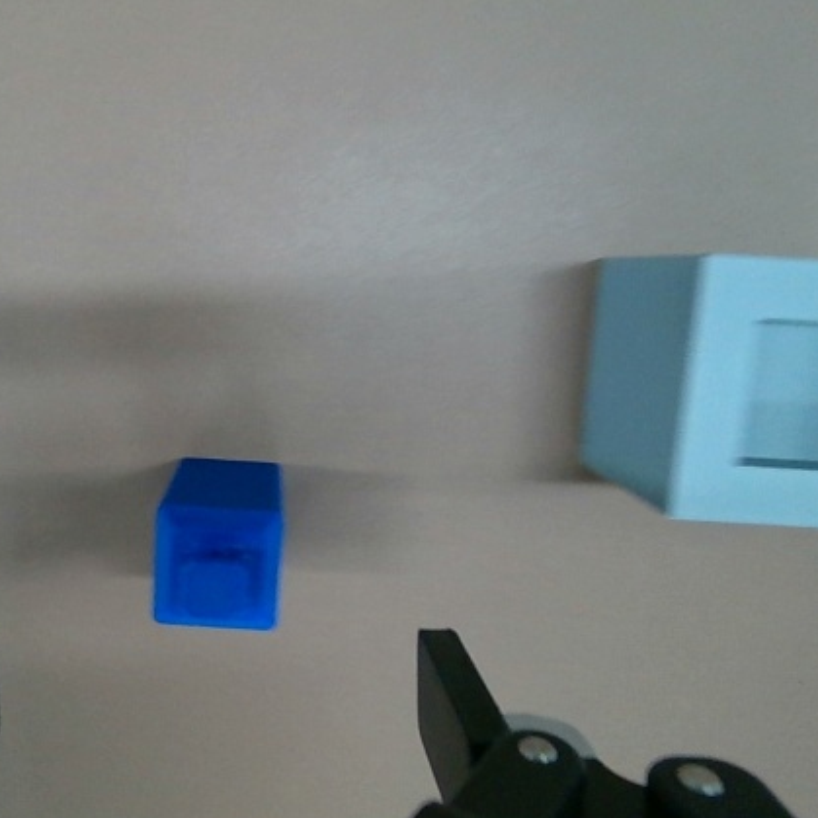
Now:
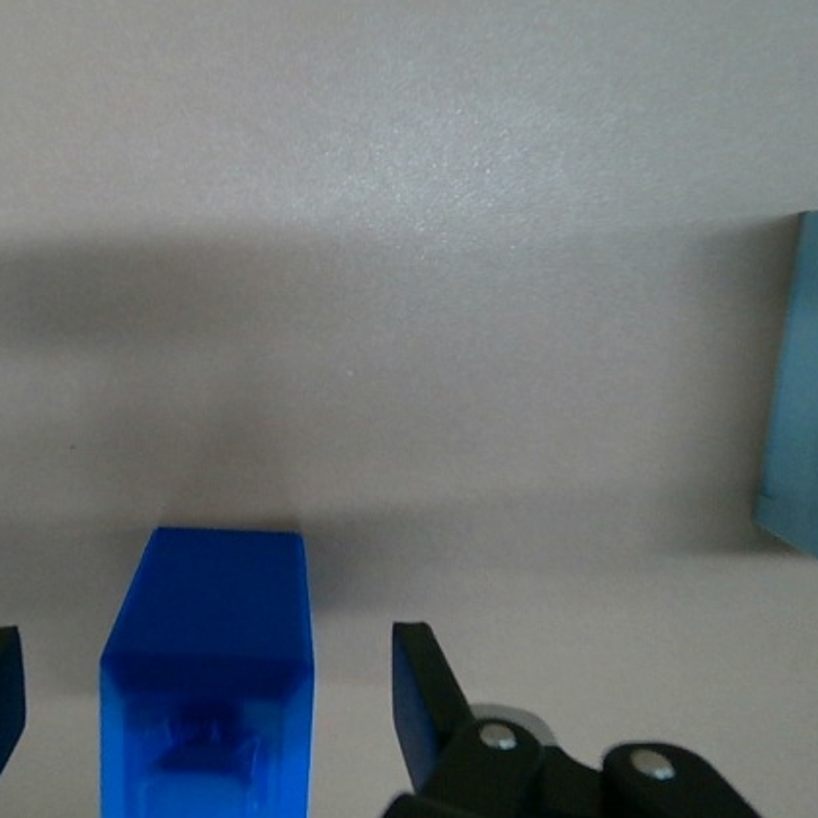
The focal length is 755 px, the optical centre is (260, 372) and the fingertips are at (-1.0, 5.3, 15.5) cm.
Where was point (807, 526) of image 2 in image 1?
[612, 463]
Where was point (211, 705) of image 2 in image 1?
[220, 549]
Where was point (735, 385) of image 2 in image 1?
[564, 370]
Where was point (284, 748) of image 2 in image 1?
[267, 555]
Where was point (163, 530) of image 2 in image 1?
[186, 459]
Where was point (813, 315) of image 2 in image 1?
[611, 326]
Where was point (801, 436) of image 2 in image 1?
[607, 405]
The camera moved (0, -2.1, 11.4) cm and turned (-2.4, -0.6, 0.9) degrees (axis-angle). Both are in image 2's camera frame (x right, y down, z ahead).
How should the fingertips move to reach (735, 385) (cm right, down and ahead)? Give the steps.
Same point in image 1: (564, 370)
Lens distortion: small
Without the rotation = (564, 370) rotated by (2.4, 0.6, -0.9) degrees = (573, 333)
Shift in x = 573 - 735 = -162 px
Pixels from centre = 573 - 260 = 313 px
Depth = (focal length × move right - pixels from centre × move ahead) / shift = (755 × 0 - 313 × 11.4) / (-162) = (0 - 3568.2) / (-162) = -3568.2 / (-162) = 22.0 cm
Right of the camera ≈ 14.0 cm
Down from the camera ≈ 0.4 cm
Offset = (right, down, depth) - fingertips = (14.0, 0.4, 22.0) - (-1.0, 5.3, 15.5) = (15.0, -4.9, 6.5) cm
Between the fingers? no
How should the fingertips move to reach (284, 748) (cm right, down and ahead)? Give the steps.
Same point in image 1: (267, 555)
Lens distortion: small
Without the rotation = (267, 555) rotated by (2.4, 0.6, -0.9) degrees = (277, 522)
Shift in y = 522 - 748 = -226 px
Pixels from centre = 522 - 372 = 150 px
Depth = (focal length × move down - pixels from centre × move ahead) / shift = (755 × (-2.1) - 150 × 11.4) / (-226) = (-1585.5 - 1710) / (-226) = -3295.5 / (-226) = 14.6 cm
Right of the camera = (x - centre x) × depth / focal length = (284 - 260) × 14.6 / 755 = 0.5 cm
Down from the camera = (y - centre y) × depth / focal length = (748 - 372) × 14.6 / 755 = 7.3 cm
Offset = (right, down, depth) - fingertips = (0.5, 7.3, 14.6) - (-1.0, 5.3, 15.5) = (1.5, 2.0, -0.9) cm
Between the fingers? no
